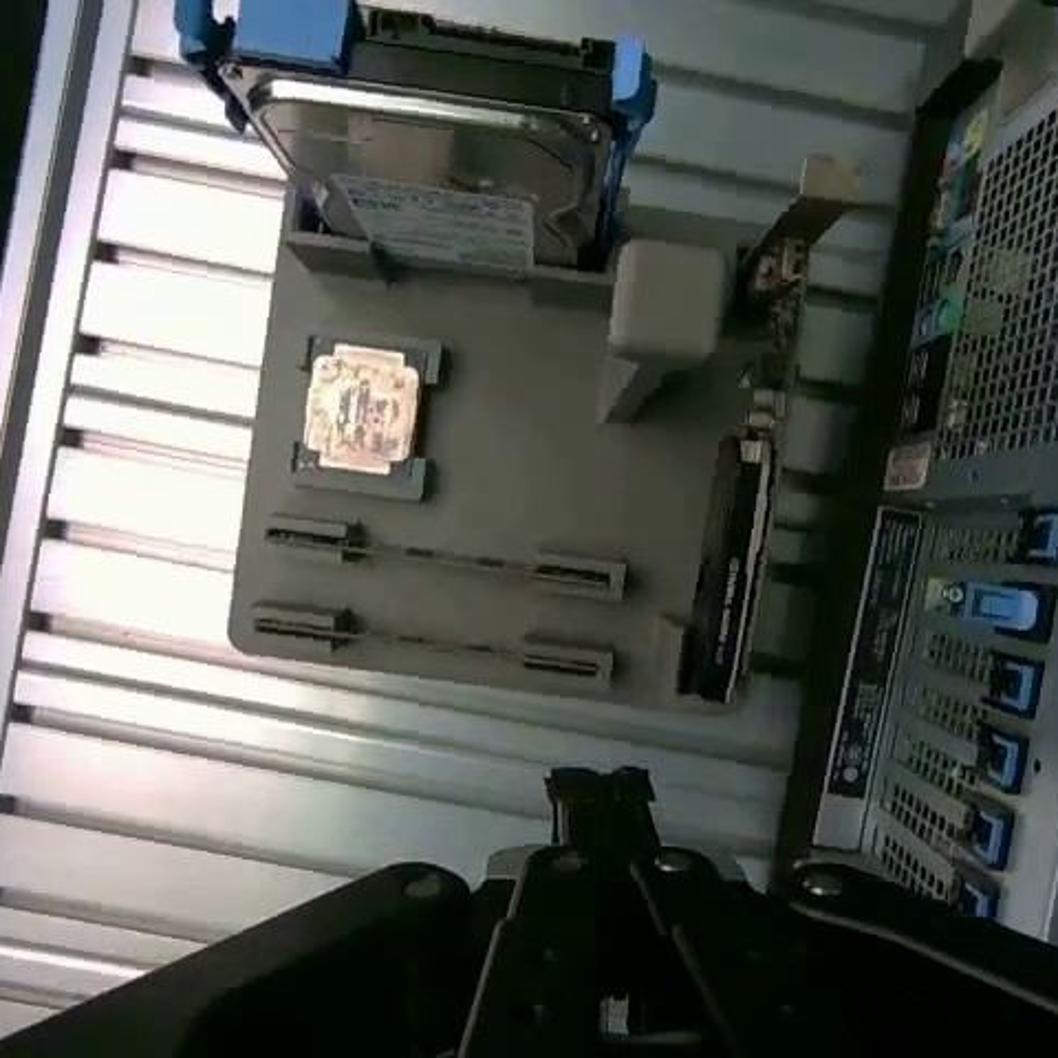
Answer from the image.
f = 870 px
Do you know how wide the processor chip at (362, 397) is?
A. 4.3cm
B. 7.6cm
A
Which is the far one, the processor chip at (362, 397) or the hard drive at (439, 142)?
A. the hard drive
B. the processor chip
B
